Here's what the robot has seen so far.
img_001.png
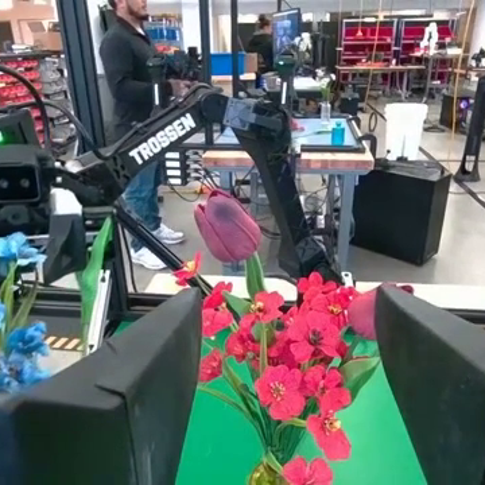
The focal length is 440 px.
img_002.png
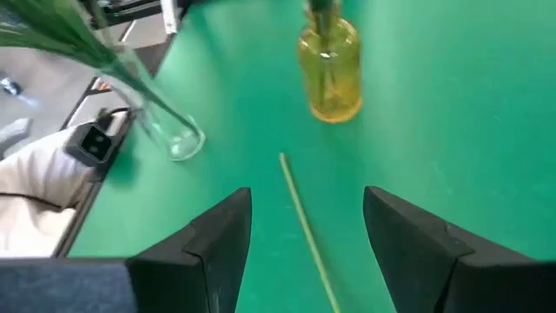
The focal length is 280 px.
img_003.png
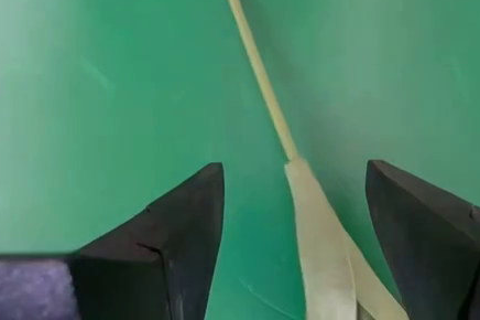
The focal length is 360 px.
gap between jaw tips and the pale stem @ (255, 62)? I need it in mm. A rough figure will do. 62 mm
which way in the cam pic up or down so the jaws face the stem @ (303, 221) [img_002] down
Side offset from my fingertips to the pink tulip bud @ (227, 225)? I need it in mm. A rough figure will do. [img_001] 20 mm to the left
